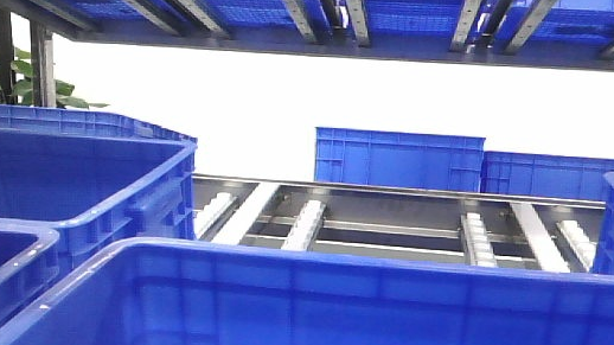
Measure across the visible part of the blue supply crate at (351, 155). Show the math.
Real size ~ 36.1 cm
Edges: (316, 154), (480, 165)
Size in the image = sqrt((480 - 316)**2 + (165 - 154)**2) = 164 px
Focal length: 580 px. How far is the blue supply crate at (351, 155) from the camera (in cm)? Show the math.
Depth = focal length * real size / size in the image = 580 * 36.1 / 164 = 127.7 cm
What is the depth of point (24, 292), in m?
0.418
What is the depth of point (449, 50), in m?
1.590
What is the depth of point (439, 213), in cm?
102.8
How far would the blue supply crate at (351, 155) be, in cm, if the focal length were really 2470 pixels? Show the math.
Depth = focal length * real size / size in the image = 2470 * 36.1 / 164 = 543.7 cm
